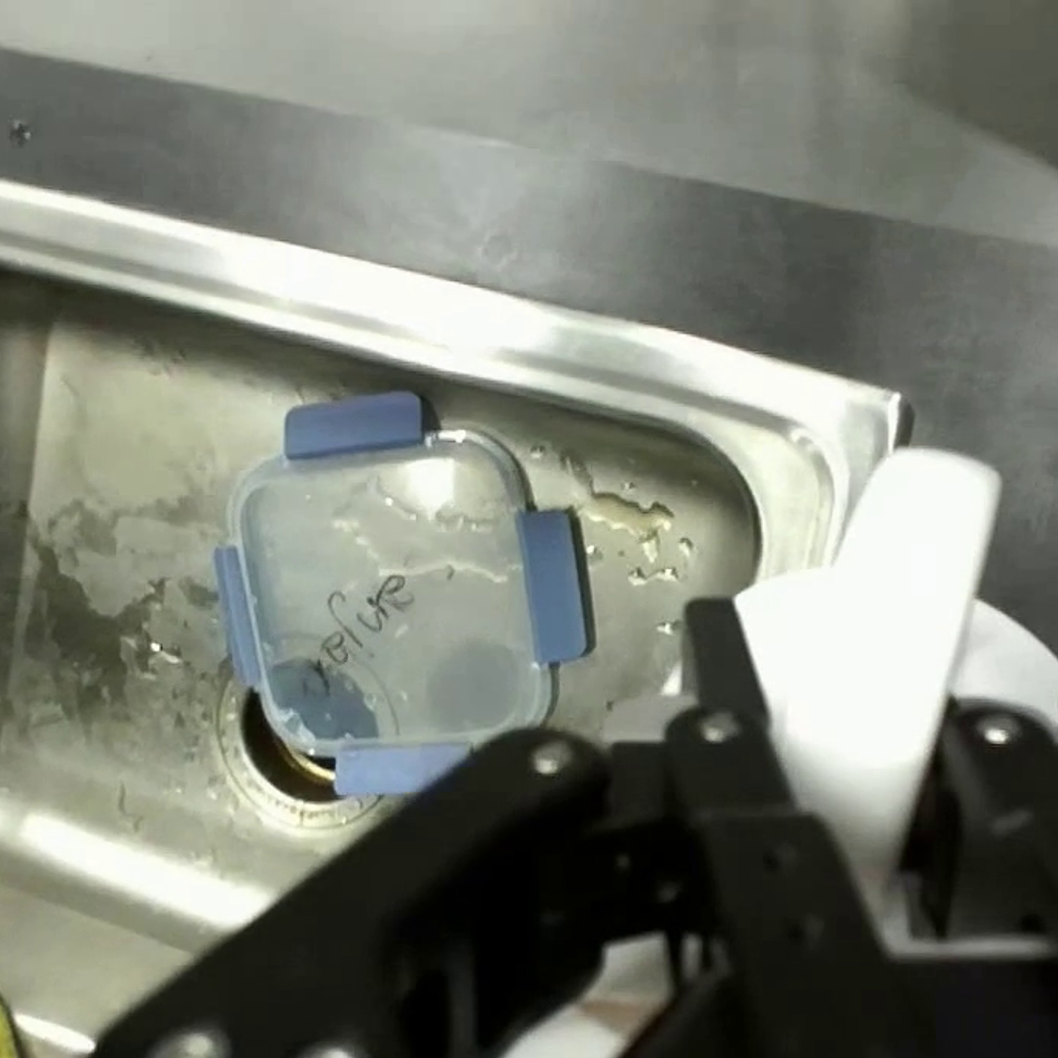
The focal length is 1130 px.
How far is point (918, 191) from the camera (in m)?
1.226
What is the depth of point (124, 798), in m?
0.698
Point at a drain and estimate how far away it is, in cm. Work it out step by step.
Location: (283, 778)
Opposite edges: (218, 721), (342, 824)
Apparent size = √((342 − 218)² + (824 − 721)²) = 161 px
Actual size ≈ 9.6 cm
Distance = focal length × actual size ÷ apparent size = 1130 × 9.6 ÷ 161 = 67.4 cm
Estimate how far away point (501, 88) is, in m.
1.308
